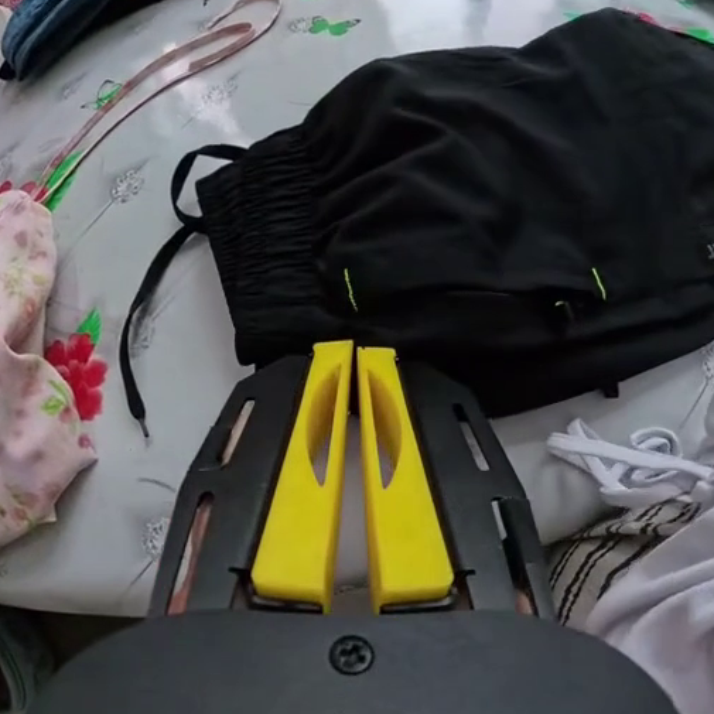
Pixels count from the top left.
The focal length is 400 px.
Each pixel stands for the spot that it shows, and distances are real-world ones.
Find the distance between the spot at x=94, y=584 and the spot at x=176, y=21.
Best guess: 63.1cm.
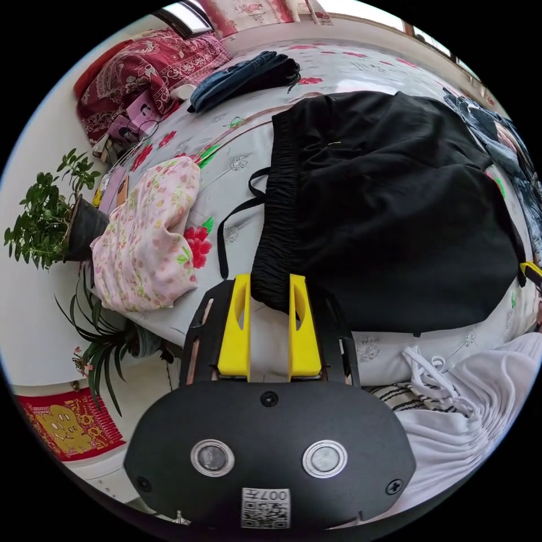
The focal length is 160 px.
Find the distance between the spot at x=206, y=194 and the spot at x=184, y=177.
Best guess: 5.6cm.
